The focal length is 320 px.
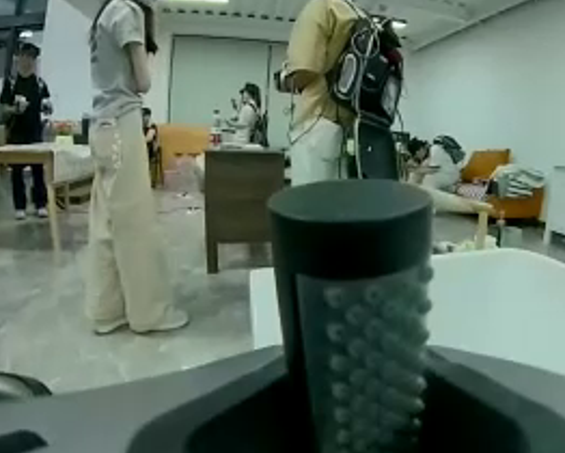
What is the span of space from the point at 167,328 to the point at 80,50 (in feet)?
15.926

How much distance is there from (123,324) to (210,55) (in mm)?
4516

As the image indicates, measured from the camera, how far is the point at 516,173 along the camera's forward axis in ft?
8.815

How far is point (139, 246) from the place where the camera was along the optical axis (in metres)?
1.364

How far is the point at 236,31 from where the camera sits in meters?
4.640

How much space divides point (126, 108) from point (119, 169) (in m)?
0.236

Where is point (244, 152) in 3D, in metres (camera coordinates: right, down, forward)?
(-0.229, -0.430, 1.910)

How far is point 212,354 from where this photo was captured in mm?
1338

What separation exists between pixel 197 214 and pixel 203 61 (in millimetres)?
2763

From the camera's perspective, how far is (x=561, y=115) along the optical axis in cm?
246.2

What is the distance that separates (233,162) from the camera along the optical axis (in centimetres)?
192.3

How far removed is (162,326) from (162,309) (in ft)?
0.253

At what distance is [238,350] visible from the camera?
1.363 meters

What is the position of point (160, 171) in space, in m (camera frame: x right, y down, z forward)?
(-2.068, -0.881, 5.488)

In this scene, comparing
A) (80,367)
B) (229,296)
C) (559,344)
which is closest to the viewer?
(559,344)

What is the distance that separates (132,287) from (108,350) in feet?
0.907

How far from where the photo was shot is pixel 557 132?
2553mm

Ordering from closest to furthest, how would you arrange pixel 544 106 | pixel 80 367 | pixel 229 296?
pixel 80 367 → pixel 229 296 → pixel 544 106

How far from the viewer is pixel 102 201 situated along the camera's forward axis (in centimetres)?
135.2

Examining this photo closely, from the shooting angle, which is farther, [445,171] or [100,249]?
[445,171]

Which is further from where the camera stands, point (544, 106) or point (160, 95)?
point (160, 95)

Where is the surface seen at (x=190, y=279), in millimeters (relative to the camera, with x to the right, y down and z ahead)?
(-553, 319, 2011)

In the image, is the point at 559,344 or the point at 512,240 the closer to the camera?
the point at 559,344
